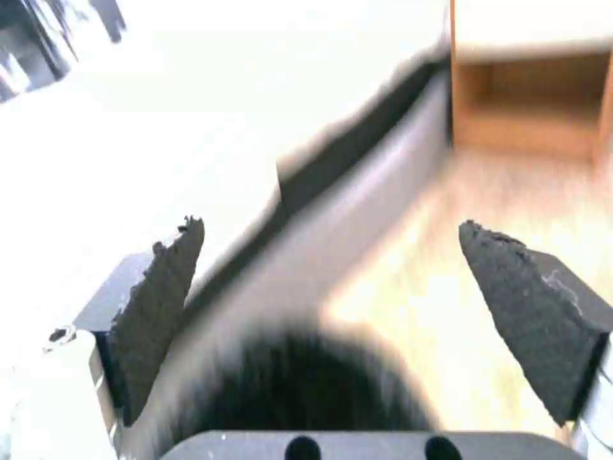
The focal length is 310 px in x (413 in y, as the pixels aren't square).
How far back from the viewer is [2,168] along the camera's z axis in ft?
1.492
